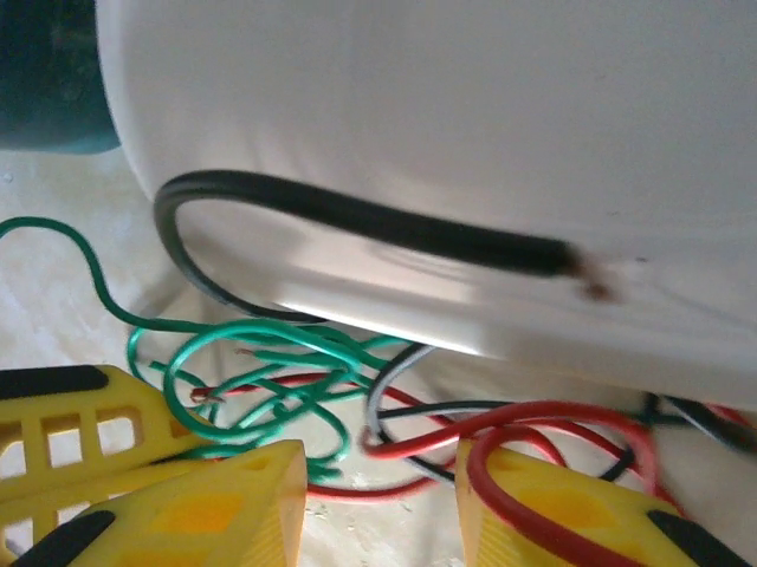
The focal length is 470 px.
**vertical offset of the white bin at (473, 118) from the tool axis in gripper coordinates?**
up: 60 millimeters

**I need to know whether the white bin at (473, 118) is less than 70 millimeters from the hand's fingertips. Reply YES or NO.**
NO

